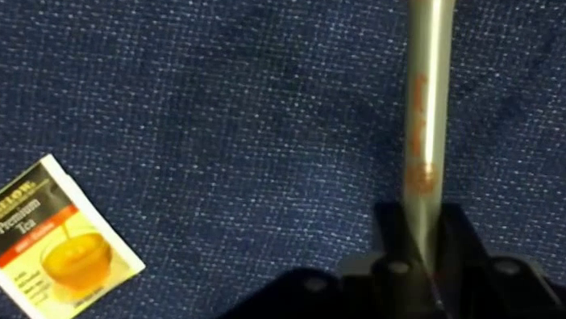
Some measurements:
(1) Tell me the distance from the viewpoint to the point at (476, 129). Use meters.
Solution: 0.241 m
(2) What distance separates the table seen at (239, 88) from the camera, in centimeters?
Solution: 24.1 cm
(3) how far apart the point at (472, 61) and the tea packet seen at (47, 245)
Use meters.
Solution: 0.193 m
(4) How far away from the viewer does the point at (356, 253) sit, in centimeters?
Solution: 25.3 cm
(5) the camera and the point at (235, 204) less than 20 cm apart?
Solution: no
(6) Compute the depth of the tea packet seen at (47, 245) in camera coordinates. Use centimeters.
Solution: 25.7 cm
